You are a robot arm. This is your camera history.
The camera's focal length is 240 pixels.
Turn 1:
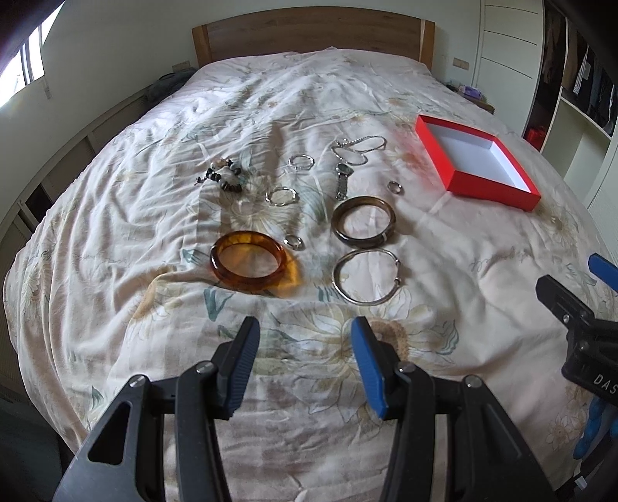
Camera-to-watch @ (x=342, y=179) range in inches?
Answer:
~12.6 inches
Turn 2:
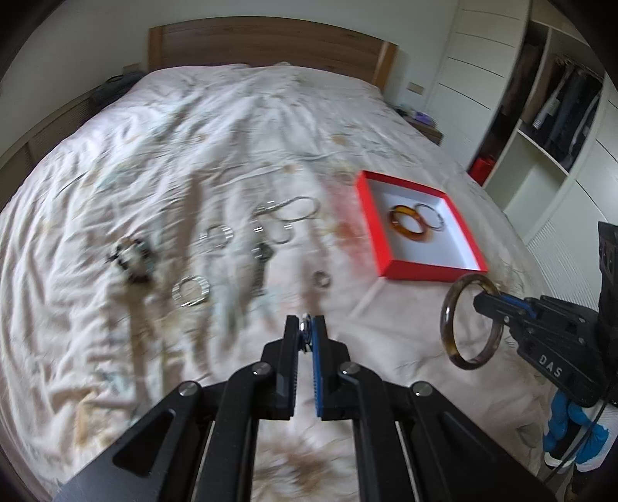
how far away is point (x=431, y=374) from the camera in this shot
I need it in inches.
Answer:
~8.9 inches
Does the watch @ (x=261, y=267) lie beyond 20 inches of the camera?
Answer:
nope
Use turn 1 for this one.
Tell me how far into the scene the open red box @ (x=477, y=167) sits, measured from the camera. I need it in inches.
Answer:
~13.1 inches
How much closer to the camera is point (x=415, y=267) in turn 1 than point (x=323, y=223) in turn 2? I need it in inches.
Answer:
4.9 inches
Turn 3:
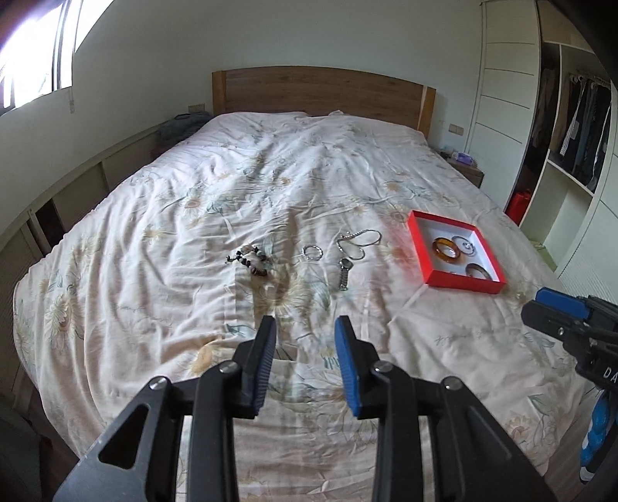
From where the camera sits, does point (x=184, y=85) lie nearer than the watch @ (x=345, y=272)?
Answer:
nope
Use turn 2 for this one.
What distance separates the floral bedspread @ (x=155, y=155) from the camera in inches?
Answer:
~15.4 inches
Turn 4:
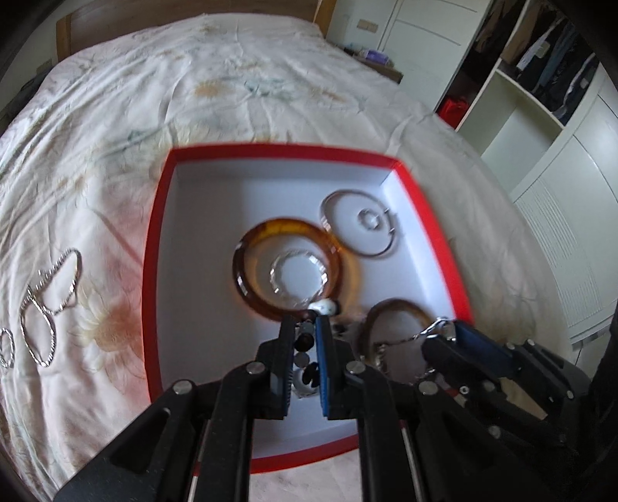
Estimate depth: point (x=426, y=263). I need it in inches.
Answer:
~7.2 inches
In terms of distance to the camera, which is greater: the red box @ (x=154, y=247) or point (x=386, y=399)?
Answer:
the red box @ (x=154, y=247)
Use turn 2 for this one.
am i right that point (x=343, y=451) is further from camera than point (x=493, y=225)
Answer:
nope
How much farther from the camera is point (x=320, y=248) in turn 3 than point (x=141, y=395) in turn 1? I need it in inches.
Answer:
16.5 inches
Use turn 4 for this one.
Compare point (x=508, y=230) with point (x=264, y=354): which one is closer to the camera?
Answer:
point (x=264, y=354)
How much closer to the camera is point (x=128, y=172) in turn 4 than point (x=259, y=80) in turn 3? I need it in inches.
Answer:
51.5 inches
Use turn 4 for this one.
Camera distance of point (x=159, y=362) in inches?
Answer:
~3.8 inches
